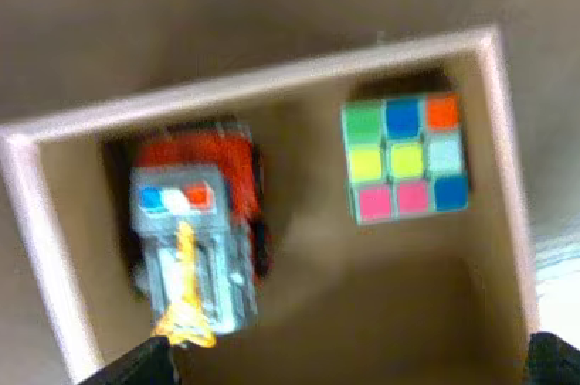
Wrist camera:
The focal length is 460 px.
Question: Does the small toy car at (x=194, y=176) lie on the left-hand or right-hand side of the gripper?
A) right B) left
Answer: B)

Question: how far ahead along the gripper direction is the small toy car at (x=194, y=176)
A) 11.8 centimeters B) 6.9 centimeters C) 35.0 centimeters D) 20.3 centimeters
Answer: A)

